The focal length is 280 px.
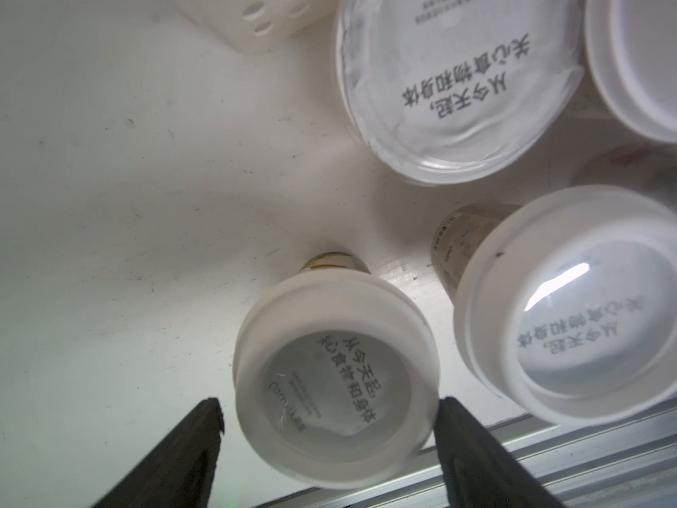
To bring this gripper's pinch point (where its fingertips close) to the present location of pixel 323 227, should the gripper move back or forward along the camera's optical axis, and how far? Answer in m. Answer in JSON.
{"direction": "forward", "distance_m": 0.056}

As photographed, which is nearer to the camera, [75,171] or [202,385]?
[75,171]

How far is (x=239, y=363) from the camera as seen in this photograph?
8.8 cm

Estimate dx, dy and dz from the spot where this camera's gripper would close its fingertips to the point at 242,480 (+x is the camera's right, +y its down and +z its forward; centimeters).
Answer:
(-6.6, 10.1, 10.6)

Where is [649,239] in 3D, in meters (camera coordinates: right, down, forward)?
(0.083, -0.004, 0.079)

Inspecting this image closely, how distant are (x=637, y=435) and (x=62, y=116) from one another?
385 millimetres

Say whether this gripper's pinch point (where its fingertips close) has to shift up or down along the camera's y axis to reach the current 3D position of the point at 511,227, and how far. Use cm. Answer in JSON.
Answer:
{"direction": "up", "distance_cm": 5.7}

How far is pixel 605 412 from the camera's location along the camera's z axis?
92 millimetres

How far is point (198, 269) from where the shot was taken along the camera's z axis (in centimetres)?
15.6

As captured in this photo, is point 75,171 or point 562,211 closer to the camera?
point 562,211

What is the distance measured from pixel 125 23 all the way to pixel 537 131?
0.559ft

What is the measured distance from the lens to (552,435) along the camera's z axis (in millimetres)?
198

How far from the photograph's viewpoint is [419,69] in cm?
8.5

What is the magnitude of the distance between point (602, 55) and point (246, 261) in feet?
0.505

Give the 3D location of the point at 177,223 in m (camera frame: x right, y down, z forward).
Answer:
(-0.086, -0.015, 0.149)

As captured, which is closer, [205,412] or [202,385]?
[205,412]

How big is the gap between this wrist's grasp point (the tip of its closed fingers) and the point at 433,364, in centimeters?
3.7

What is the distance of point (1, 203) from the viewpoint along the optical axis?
0.143 meters

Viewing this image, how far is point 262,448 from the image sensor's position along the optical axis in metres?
0.091

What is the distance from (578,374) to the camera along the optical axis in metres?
0.100

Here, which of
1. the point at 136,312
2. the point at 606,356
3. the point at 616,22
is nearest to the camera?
the point at 616,22

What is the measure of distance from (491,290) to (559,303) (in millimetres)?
26

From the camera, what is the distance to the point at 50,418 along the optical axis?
7.19 inches

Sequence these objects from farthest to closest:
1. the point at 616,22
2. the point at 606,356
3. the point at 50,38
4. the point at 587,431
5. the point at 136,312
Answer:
the point at 587,431 → the point at 136,312 → the point at 50,38 → the point at 606,356 → the point at 616,22

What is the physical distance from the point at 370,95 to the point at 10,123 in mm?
176

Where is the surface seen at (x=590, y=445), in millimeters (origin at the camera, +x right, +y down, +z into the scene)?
(172, 123, 201)

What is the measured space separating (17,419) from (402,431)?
0.254m
